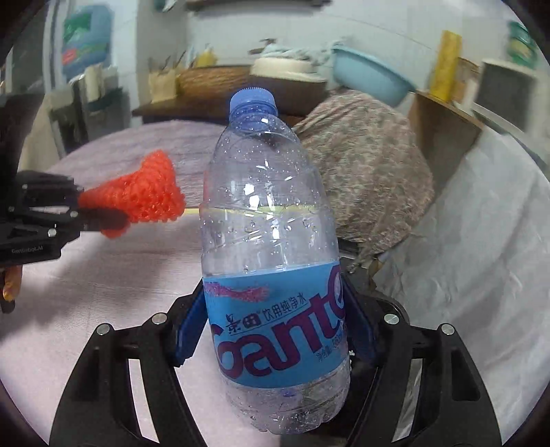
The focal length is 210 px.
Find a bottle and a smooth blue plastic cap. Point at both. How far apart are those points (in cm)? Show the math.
Bottle: at (272, 241), depth ~ 8.2 cm
Smooth blue plastic cap: at (253, 100), depth ~ 11.6 cm
Difference across the image ~ 8.4 cm
Depth difference = 11.6 - 8.2 = 3.4 cm
Straight-line distance = sqrt(difference across the image**2 + depth difference**2) = sqrt(8.4**2 + 3.4**2) = 9.1 cm
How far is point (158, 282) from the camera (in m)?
0.191
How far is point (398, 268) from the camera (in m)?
0.622
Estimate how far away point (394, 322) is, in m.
0.068
